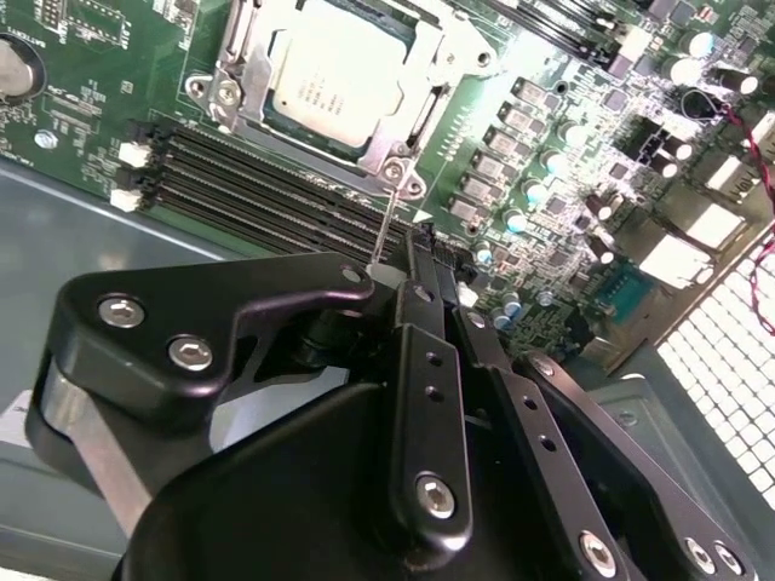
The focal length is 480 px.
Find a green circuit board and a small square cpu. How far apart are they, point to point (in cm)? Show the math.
Green circuit board: at (110, 91), depth ≈ 18.5 cm
Small square cpu: at (333, 75), depth ≈ 17.4 cm
Difference in the image plane ≈ 8.9 cm
Depth difference = 18.5 − 17.4 = 1.1 cm
Straight-line distance = √(difference in the image plane² + depth difference²) = √(8.9² + 1.1²) = 9.0 cm
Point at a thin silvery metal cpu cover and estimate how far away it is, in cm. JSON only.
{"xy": [248, 55], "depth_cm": 17.2}
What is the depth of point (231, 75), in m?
0.177
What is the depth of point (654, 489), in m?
0.087
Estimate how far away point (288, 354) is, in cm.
10.6
